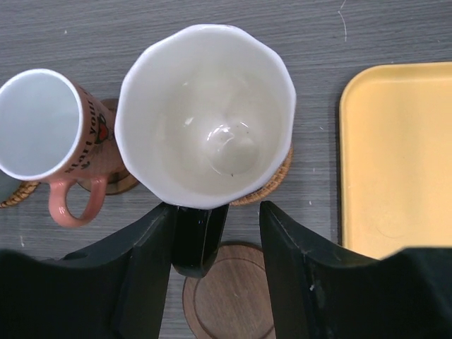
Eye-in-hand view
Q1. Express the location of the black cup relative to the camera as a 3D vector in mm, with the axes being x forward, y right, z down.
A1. (130, -11, 33)

